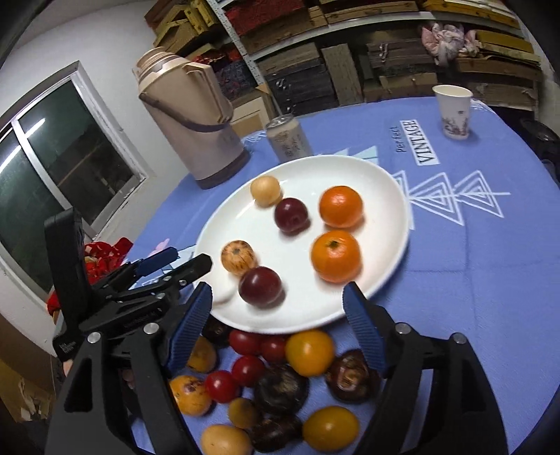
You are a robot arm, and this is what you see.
Q1. When you look at this picture and think about how far things are from the camera, which would you say is nearer, the tan round fruit located at <265, 190> or the speckled orange fruit located at <239, 256>?
A1. the speckled orange fruit

Q2. Please give distance of the white plate located at <385, 196> from the speckled orange fruit located at <239, 256>. I need it in centimeters.
A2. 17.2 centimetres

Q3. Verify: width of the tan round fruit located at <265, 190> > 2 centimetres? True or false?
A3. true

Q4. What distance separates the white plate located at <385, 196> from the camera (centimeters)?
A4. 21.3 centimetres

